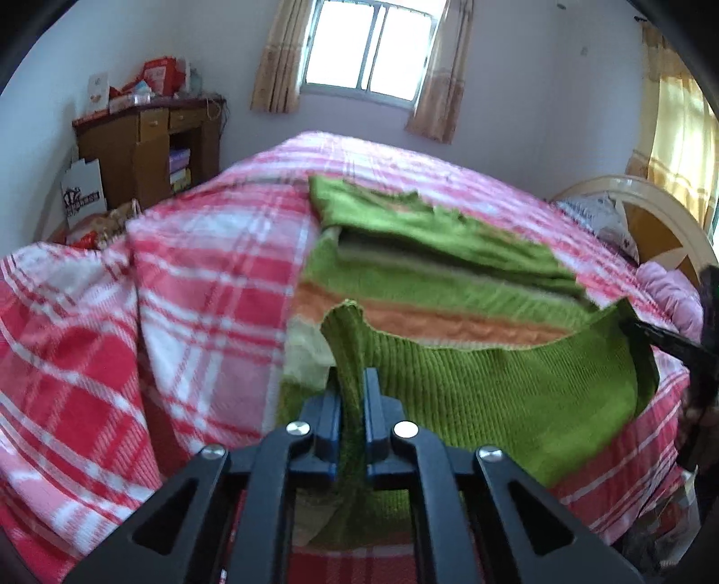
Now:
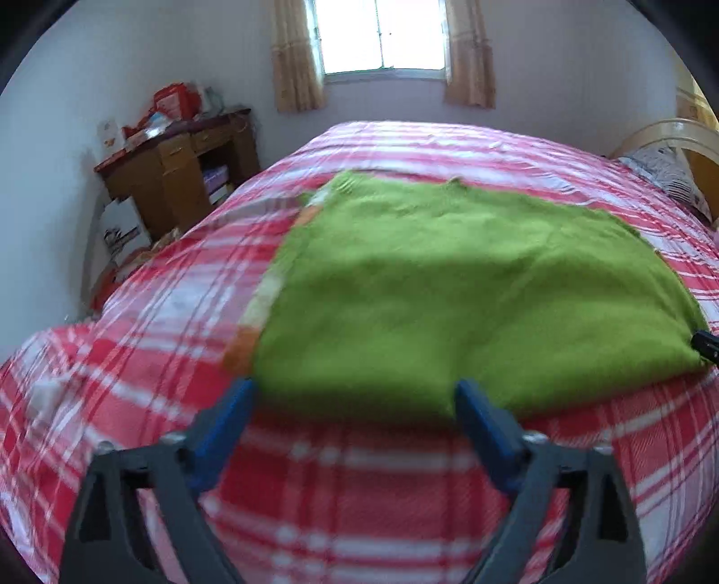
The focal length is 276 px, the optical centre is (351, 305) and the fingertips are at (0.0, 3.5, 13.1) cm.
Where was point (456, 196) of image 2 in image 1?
[415, 203]
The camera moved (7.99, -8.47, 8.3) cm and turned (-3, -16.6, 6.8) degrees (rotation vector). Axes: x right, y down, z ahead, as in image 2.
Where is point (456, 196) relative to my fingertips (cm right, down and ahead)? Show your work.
In image 1: (415, 203)
Lens distortion: too large to triangulate
Estimated depth ≈ 28.6 cm
Right of the camera ≈ 12.2 cm
Down from the camera ≈ -12.6 cm
Offset = (right, down, depth) - fingertips = (12.2, -12.6, 28.6) - (0.0, 3.5, 13.1) = (12.2, -16.1, 15.5) cm
If I closed now, would that point be between the fingertips? no
